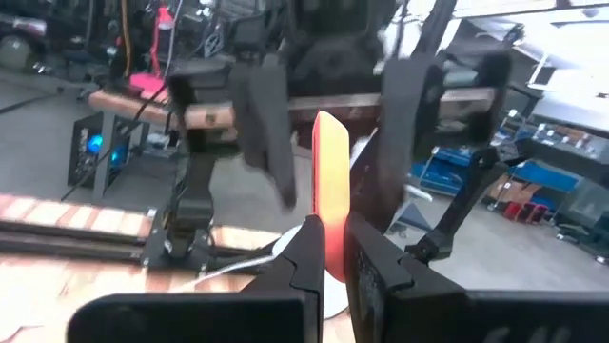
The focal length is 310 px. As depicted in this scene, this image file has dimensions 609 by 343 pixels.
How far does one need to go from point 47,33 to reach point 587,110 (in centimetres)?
750.5

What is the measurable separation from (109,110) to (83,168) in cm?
79.4

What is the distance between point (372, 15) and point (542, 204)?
21.760 ft

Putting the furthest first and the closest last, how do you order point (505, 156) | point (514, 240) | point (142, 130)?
point (514, 240), point (142, 130), point (505, 156)

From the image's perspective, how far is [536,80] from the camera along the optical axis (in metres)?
5.08

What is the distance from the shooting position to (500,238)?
4277mm

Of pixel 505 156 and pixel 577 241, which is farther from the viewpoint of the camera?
pixel 577 241

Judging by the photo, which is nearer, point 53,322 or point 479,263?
point 53,322

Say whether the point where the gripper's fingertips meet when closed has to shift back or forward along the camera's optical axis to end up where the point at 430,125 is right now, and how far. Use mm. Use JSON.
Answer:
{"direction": "forward", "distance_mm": 54}

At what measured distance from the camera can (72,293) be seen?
49.5 cm

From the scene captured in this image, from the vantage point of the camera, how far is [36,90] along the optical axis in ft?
12.37

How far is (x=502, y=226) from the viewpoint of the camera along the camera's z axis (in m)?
4.94

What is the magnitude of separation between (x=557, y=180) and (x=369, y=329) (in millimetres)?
6789

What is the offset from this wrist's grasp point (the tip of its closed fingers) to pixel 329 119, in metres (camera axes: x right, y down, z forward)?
(-0.002, -0.040, 0.005)

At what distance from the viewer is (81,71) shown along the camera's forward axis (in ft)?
12.74

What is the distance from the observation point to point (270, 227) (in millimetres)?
2611

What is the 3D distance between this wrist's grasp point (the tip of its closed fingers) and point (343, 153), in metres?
0.03

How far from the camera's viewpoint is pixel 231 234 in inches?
31.32

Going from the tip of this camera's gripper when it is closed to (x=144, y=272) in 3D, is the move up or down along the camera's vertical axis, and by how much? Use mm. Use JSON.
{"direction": "down", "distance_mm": 168}

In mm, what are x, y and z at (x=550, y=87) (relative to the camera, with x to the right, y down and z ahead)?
(3965, -1425, 4957)

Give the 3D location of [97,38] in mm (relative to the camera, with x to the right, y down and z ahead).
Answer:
(-2578, -1679, 3761)

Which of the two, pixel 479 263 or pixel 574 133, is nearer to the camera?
pixel 479 263

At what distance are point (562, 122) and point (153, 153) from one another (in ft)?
19.23

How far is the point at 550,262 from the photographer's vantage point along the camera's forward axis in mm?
4022

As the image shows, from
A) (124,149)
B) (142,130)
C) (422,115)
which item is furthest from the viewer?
(142,130)

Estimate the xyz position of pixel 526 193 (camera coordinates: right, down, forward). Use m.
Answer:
(3.857, 0.332, 5.352)

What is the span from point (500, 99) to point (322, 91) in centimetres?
9.6
